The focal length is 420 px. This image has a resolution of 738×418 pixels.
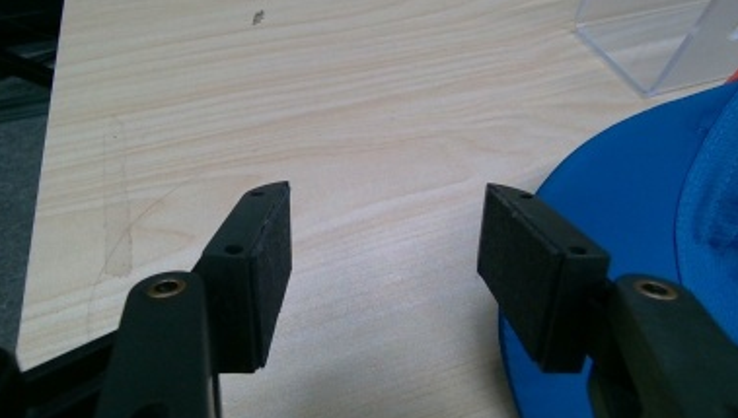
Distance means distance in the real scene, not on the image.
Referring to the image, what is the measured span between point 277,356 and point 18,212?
104.1 centimetres

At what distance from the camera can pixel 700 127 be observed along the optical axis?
15.0 cm

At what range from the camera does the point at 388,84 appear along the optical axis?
0.22 m

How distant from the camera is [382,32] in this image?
0.807ft

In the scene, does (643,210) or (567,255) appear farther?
(643,210)

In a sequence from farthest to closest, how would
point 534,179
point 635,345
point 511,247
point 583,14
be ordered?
point 583,14 > point 534,179 > point 511,247 > point 635,345

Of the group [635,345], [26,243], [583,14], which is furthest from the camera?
[26,243]

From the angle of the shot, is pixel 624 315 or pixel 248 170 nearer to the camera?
pixel 624 315

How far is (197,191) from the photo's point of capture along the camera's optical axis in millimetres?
177

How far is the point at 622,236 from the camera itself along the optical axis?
14.1cm

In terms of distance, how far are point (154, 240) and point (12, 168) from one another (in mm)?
1097

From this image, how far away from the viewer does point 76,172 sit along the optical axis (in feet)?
0.60

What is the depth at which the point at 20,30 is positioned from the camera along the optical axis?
3.604ft

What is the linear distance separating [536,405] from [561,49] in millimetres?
196

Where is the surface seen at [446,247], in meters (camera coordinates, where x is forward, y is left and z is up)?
(0.163, -0.030, -0.015)

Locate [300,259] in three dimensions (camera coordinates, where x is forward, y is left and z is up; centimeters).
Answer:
(15.9, 2.6, -1.9)

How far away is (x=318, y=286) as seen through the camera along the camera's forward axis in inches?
6.00

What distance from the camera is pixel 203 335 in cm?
6.0

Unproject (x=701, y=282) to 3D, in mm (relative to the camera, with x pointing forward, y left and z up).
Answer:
(145, -114, -25)

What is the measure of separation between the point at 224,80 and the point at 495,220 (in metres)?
0.17

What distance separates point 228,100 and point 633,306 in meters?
0.20

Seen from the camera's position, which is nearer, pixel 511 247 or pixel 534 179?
pixel 511 247

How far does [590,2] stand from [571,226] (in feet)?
0.69
